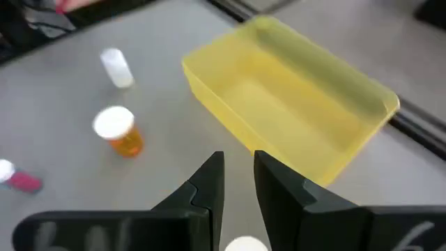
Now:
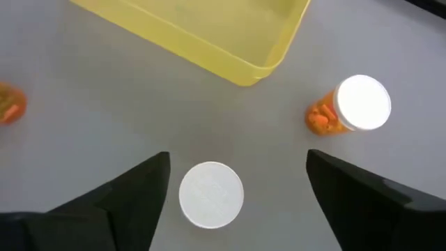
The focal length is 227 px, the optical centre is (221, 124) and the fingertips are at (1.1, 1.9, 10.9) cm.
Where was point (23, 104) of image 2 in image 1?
[140, 148]
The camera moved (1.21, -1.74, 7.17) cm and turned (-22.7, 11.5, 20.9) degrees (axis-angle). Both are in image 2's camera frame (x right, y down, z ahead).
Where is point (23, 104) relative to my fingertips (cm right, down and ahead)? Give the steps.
Match in image 1: (140, 148)
Lens distortion: small
Corrected for the turn = (140, 148) rotated by (22.7, -11.5, -20.9) degrees = (82, 96)
Parallax in x = 82 - 23 = 59 px
Pixels from centre = 82 - 221 = -139 px
Depth = (focal length * move right - pixels from centre * move ahead) / parallax = (227 * 1.21 - (-139) * 7.17) / 59 = (274.67 - (-996.63)) / 59 = 1271.3 / 59 = 21.5 cm
Right of the camera: about -19.0 cm
Down from the camera: about -1.9 cm
Offset = (right, down, depth) - fingertips = (-19.0, -1.9, 21.5) - (1.1, 1.9, 10.9) = (-20.1, -3.8, 10.6) cm
Between the fingers? no
